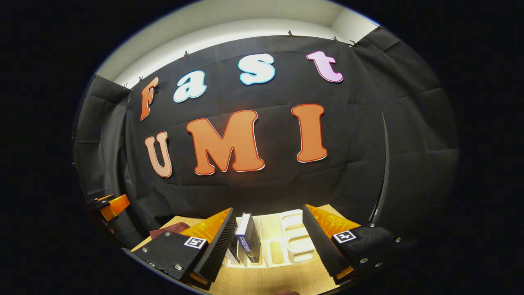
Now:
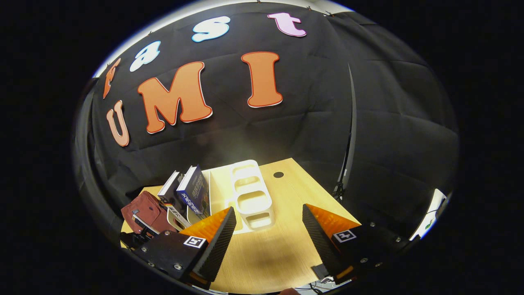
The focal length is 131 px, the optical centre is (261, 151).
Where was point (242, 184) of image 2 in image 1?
[290, 229]
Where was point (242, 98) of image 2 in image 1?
[291, 153]
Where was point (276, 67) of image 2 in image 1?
[322, 121]
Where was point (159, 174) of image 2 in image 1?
[198, 210]
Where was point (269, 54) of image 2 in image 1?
[316, 107]
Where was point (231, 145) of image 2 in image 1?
[278, 194]
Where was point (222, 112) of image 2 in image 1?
[273, 165]
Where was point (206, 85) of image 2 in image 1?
[259, 137]
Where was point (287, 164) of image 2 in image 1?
[326, 210]
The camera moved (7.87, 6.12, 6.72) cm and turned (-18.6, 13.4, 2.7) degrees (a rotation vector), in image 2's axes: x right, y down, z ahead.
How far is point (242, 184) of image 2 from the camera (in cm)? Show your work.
Same point in image 1: (290, 229)
Lens distortion: too large to triangulate
Depth by eye ≈ 40.8 cm
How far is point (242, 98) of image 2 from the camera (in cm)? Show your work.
Same point in image 1: (291, 153)
Lens distortion: too large to triangulate
Depth by eye ≈ 48.8 cm
